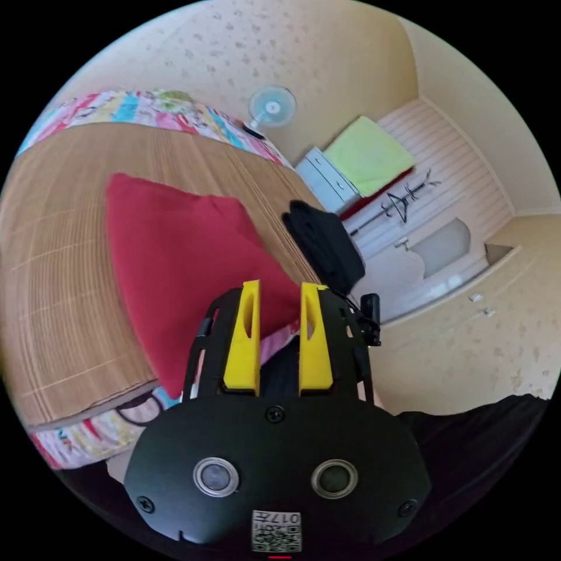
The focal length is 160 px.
Prompt: Please tell me the depth of point (400, 308) as seen from the camera.
Response: 2.14 m

Prompt: Tell me the distance from the camera to point (249, 166).
Response: 0.68 m

Prompt: Give me the depth of point (263, 219).
Response: 0.53 m

